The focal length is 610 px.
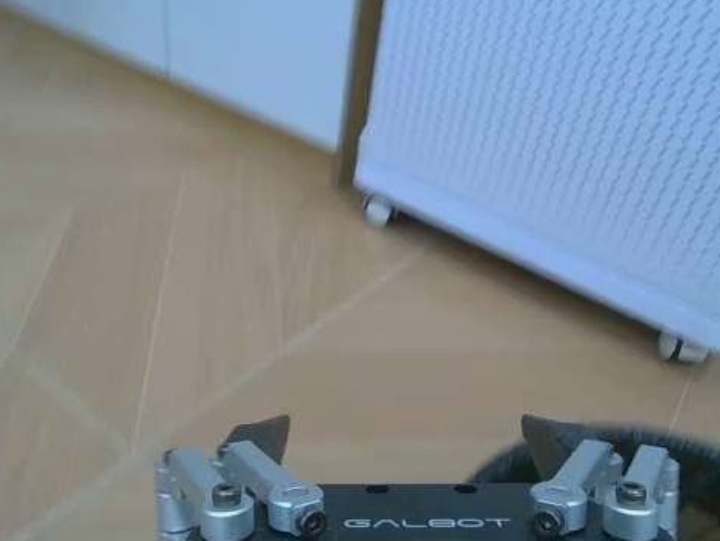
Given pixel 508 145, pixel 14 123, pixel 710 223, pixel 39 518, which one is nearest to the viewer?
pixel 39 518

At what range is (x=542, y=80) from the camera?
0.691 metres

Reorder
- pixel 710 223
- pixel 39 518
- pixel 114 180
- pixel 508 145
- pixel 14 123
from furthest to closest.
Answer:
1. pixel 14 123
2. pixel 114 180
3. pixel 508 145
4. pixel 710 223
5. pixel 39 518

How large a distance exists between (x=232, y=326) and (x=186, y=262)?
0.140 meters

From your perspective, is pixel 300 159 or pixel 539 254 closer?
pixel 539 254

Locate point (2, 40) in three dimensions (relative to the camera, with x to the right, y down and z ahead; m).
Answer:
(-0.778, -0.499, 1.351)

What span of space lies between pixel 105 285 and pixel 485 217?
48.6 centimetres

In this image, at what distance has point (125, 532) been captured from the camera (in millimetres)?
485

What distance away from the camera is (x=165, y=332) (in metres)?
0.681

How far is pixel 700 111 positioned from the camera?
0.607 m

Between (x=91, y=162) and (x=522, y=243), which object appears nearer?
(x=522, y=243)

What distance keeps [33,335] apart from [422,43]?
0.565 m

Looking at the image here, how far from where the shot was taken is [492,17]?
27.45 inches

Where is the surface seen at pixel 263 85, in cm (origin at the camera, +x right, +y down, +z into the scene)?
(-15.4, -29.5, 98.3)

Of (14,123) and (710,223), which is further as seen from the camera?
(14,123)

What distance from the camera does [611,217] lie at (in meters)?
0.703

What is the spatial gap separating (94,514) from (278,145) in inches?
29.23

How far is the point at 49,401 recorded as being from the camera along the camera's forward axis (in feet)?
1.909

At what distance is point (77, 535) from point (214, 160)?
0.680 meters

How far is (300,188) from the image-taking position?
39.10 inches

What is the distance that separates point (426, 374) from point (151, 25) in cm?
81.0

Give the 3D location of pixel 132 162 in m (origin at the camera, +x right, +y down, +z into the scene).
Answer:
(-0.365, -0.173, 0.989)

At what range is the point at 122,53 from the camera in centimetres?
116.2
